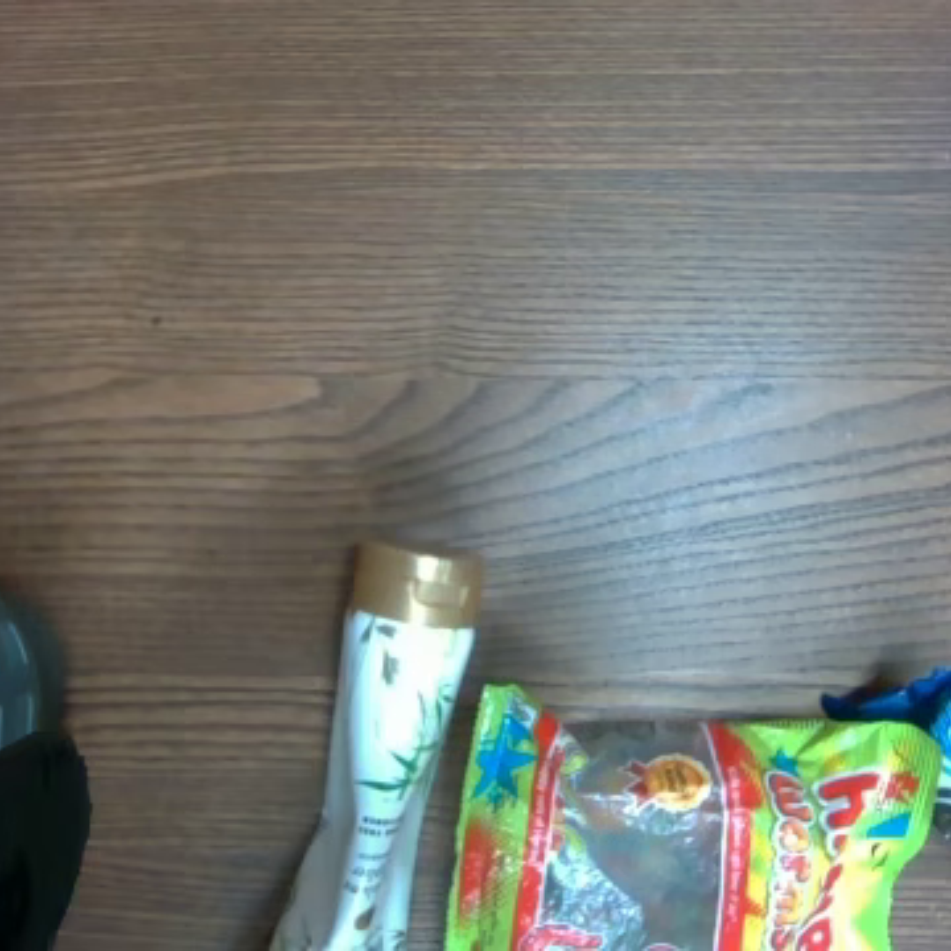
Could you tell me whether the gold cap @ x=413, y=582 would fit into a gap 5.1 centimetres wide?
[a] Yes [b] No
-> [a]
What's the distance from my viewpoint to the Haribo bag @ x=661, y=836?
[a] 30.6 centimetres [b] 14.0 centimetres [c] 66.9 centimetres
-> [a]
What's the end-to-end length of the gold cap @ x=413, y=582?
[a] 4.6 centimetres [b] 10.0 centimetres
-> [a]
